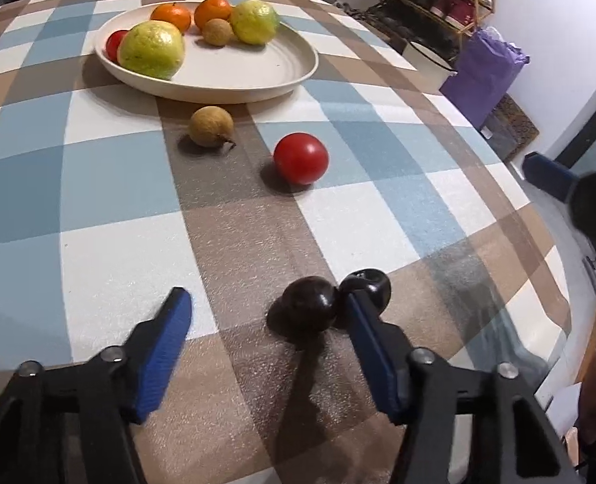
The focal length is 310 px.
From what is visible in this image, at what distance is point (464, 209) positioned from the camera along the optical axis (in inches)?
9.40

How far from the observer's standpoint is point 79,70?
0.173m

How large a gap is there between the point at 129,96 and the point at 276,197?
13.2 centimetres

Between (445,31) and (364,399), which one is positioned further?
(445,31)

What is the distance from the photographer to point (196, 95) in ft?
0.547

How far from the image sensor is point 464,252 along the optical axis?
8.25 inches

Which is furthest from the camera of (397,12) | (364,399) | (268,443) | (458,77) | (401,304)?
(397,12)

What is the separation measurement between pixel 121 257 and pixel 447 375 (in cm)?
13.6

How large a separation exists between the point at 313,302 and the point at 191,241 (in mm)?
64

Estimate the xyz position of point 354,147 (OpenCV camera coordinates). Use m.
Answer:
(0.044, -0.071, 0.225)

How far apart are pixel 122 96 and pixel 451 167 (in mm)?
292

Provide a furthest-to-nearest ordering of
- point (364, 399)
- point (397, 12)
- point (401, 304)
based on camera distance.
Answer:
point (397, 12), point (401, 304), point (364, 399)

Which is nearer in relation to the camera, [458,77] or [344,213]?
[344,213]

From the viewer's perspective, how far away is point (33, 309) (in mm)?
95

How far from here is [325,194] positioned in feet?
0.616

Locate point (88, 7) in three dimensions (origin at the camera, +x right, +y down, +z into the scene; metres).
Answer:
(-0.266, -0.299, 0.236)

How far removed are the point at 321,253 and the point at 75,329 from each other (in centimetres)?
12.7

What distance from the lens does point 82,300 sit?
0.107m

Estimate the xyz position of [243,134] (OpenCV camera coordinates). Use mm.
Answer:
(-35, -70, 191)

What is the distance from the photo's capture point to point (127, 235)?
0.428ft

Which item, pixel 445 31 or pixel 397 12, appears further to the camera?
pixel 397 12

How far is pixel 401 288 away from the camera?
6.71 inches

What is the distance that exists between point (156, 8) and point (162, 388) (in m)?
0.303
